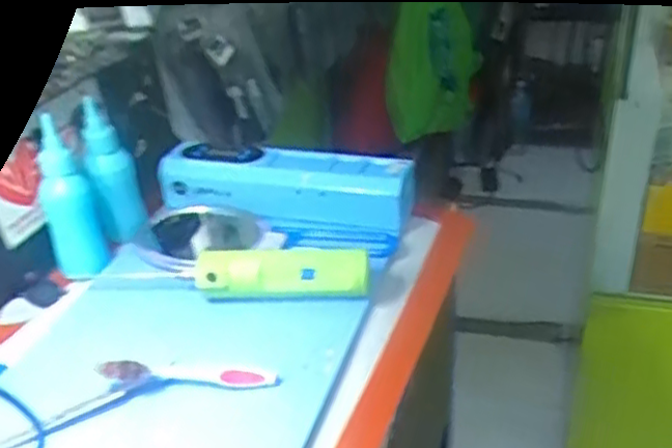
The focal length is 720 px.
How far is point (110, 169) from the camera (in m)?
0.549
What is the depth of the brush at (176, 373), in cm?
44.1
